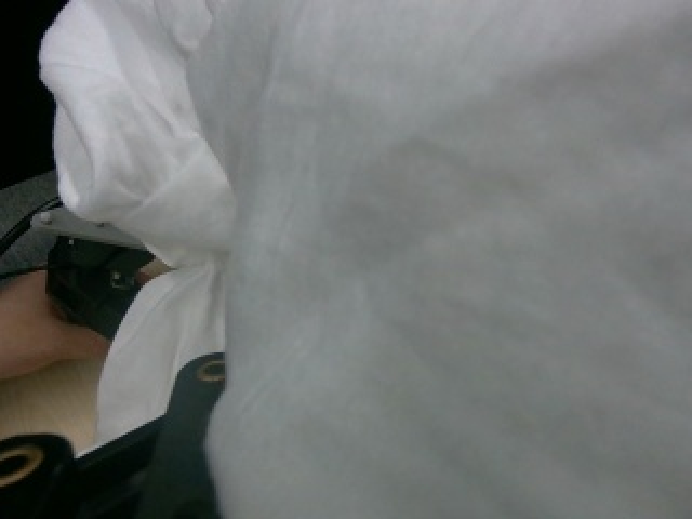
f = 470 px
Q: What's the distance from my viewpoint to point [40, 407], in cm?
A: It's about 37.1 cm away.
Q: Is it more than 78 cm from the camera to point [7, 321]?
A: no
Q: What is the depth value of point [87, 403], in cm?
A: About 37.2 cm from the camera.
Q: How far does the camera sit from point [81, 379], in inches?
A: About 15.0 in.
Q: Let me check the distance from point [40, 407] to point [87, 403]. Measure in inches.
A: About 1.4 in apart.
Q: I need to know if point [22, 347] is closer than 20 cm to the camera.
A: no
